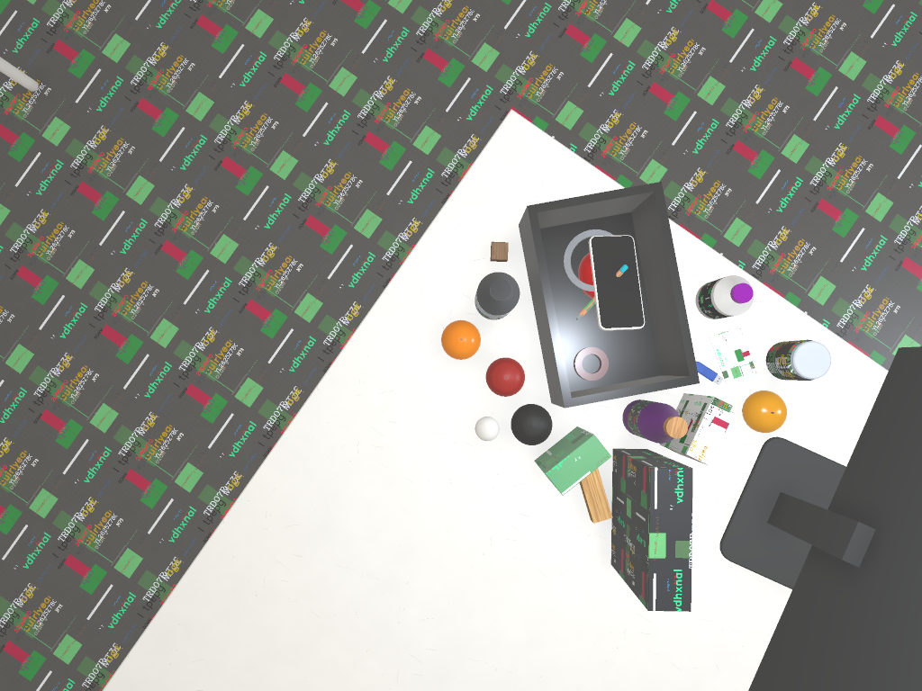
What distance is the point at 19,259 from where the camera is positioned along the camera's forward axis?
2.13 m

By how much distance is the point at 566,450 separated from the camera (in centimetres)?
127.9

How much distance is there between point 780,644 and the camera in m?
1.24

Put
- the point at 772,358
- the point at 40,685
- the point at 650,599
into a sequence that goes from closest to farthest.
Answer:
the point at 650,599 → the point at 772,358 → the point at 40,685

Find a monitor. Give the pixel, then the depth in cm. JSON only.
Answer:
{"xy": [848, 561], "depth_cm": 112.7}

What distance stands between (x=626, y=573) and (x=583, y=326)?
0.40 meters

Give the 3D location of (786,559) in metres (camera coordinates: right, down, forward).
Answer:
(0.532, 0.349, 1.396)

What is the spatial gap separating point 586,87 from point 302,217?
0.78 metres

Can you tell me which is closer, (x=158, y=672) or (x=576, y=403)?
(x=576, y=403)

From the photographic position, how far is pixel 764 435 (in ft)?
4.63

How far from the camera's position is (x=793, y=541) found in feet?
4.58

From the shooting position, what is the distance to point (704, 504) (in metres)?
1.41

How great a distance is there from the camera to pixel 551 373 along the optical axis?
4.360ft

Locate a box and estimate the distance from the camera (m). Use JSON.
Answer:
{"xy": [653, 527], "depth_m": 1.137}

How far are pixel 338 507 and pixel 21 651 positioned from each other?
1231mm

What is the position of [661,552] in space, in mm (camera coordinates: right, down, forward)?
(266, 276, 1136)

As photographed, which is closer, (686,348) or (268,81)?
(686,348)

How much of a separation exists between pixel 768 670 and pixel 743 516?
0.25 m

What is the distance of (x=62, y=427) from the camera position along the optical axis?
212.0cm
